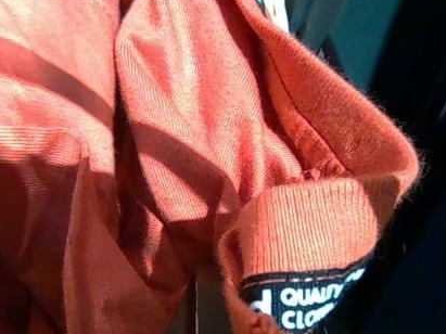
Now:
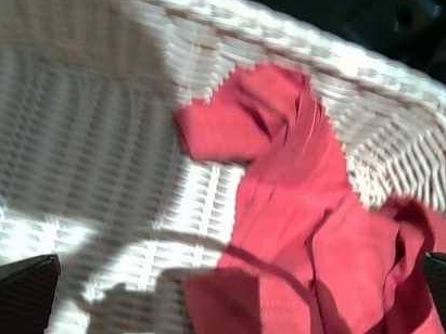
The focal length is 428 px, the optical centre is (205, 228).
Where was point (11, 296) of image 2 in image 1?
on the gripper
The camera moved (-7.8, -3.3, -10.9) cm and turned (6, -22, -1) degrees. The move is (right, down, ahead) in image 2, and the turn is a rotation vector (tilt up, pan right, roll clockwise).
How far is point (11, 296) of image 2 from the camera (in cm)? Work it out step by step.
Same point in image 1: it moves with the camera, so can't triangulate
Estimated depth ≈ 8.2 cm
